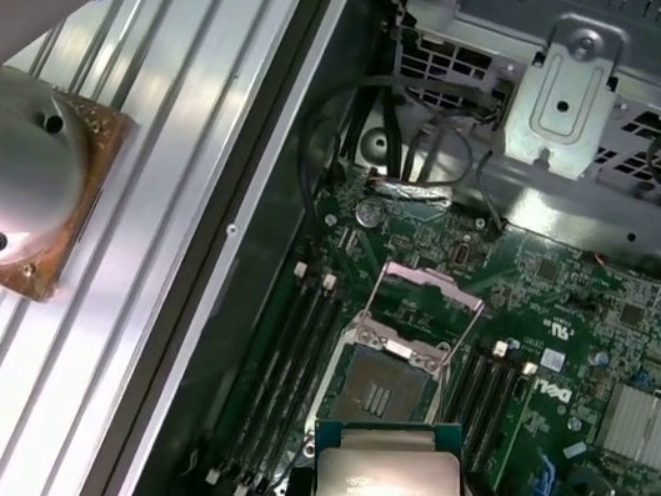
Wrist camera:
Please report the distance between the lens and the point at 318,390.
A: 608 millimetres
B: 327 millimetres
C: 176 millimetres
B: 327 millimetres
Please report the distance between the lens and the point at 539,148.
A: 259 millimetres
B: 172 millimetres
C: 391 millimetres
A: 259 millimetres
Please report the distance between the lens and the point at 256,322.
A: 335 millimetres
B: 193 millimetres
A: 335 millimetres
